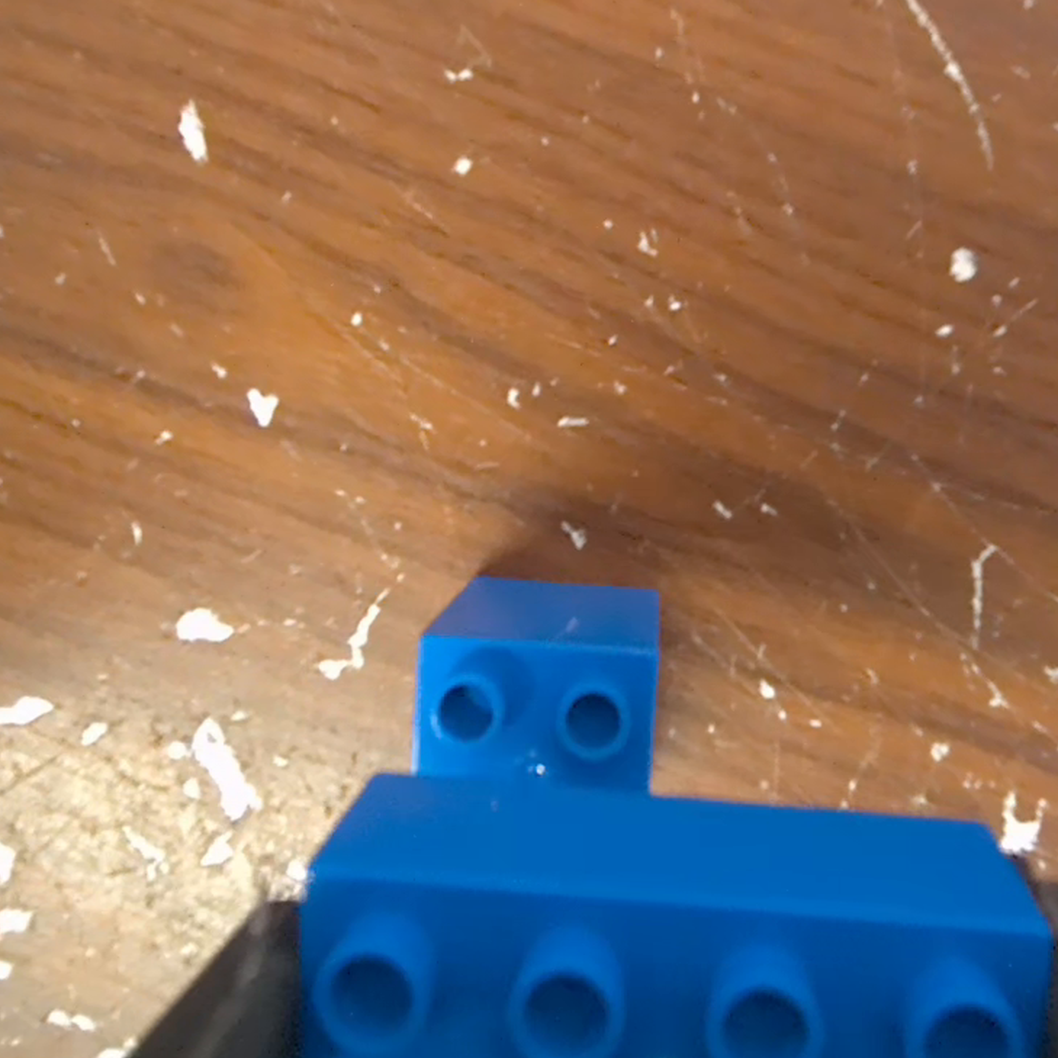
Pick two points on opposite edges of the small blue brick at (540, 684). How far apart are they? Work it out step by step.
Physical size ≈ 3.1 cm
Edges: (417, 675), (656, 693)
Apparent size = sqrt((656 - 417)^2 + (693 - 675)^2) = 240 px
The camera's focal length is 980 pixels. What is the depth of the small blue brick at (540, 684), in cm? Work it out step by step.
Depth = focal length * physical size / apparent size = 980 * 3.1 / 240 = 12.7 cm
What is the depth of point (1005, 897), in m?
0.080
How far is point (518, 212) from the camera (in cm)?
16.5
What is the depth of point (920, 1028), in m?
0.073
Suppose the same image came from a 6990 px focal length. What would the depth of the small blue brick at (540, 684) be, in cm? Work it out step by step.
Depth = focal length * physical size / apparent size = 6990 * 3.1 / 240 = 90.3 cm
